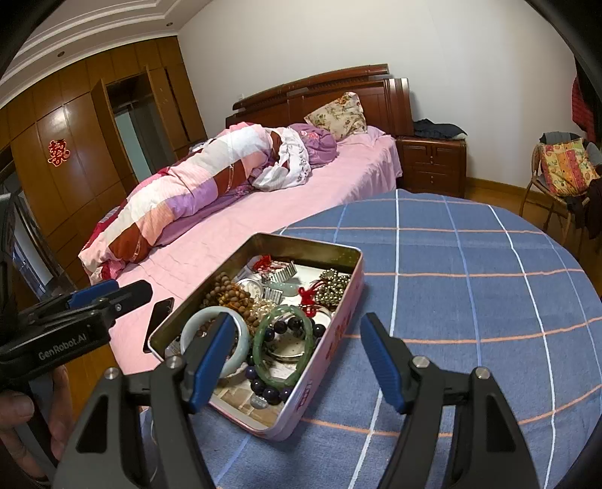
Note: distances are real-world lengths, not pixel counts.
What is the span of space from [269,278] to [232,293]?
0.057 m

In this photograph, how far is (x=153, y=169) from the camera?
113.80 inches

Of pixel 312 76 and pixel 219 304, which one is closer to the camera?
pixel 219 304

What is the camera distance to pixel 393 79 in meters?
1.246

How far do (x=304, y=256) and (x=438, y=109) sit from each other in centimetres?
196.3

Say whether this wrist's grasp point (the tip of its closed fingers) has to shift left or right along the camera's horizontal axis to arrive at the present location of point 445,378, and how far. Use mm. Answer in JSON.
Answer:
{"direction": "right", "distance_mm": 53}

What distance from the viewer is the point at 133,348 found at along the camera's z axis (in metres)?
0.445

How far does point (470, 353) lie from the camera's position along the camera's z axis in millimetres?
150

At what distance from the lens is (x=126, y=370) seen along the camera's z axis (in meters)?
0.403

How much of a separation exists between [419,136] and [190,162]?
1546mm

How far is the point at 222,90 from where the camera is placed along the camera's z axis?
2.249m

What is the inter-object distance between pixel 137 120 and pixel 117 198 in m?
1.407

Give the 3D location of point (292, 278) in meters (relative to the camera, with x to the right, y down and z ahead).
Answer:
(-0.001, 0.027, 0.286)

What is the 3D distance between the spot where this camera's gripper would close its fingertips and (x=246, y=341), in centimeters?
9.0

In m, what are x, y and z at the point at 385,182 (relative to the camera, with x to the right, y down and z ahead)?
(0.523, -0.424, 1.186)

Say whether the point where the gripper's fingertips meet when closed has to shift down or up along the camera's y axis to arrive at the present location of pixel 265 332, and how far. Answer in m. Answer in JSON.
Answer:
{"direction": "down", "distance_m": 0.035}

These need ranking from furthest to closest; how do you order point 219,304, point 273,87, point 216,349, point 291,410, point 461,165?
point 273,87 > point 461,165 > point 219,304 > point 291,410 > point 216,349

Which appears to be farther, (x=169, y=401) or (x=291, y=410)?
(x=291, y=410)

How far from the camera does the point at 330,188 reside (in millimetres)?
905

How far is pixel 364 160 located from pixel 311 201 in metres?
0.549

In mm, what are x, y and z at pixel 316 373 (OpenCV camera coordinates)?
(18, 90, 161)

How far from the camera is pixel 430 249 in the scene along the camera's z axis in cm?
26.6

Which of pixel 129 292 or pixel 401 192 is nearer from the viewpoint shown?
pixel 129 292

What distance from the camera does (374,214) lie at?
0.353 metres

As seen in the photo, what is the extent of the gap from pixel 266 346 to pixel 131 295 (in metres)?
0.130

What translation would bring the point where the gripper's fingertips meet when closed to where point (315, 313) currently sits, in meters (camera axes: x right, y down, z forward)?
(0.022, 0.023, 0.110)

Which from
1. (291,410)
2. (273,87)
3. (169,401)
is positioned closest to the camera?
(169,401)
